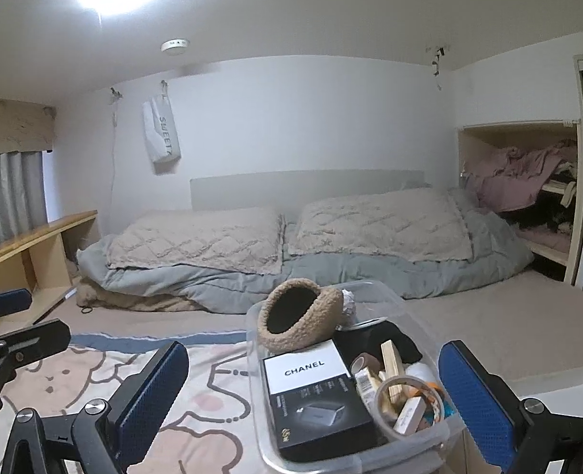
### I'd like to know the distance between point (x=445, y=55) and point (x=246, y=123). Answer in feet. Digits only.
3.3

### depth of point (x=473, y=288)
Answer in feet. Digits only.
2.9

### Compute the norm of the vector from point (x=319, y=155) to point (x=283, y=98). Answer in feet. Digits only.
1.1

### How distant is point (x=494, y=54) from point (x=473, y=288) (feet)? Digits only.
3.5

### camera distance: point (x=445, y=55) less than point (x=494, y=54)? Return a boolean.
false

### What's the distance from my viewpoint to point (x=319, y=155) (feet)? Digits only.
4.5

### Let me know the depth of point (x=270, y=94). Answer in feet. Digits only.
4.2

